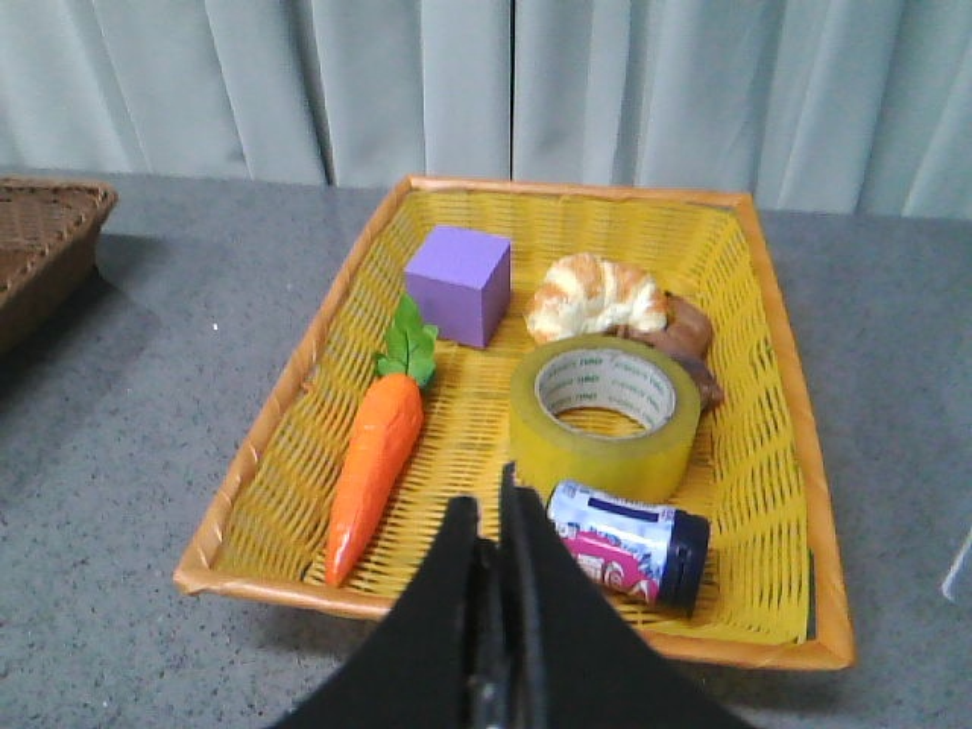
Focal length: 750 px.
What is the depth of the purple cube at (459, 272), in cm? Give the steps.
True size ≈ 8.2 cm
Edges: (446, 339), (468, 228)
Apparent size = sqrt((468 - 446)^2 + (339 - 228)^2) = 113 px
Distance from the camera = focal length * true size / apparent size = 750 * 8.2 / 113 = 54.4 cm
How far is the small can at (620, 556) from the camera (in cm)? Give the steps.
True size ≈ 4.1 cm
Edges: (612, 589), (634, 505)
Apparent size = sqrt((634 - 612)^2 + (589 - 505)^2) = 87 px
Distance from the camera = focal length * true size / apparent size = 750 * 4.1 / 87 = 35.3 cm
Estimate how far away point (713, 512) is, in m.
0.426
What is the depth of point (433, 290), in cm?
51.5
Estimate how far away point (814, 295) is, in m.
0.612
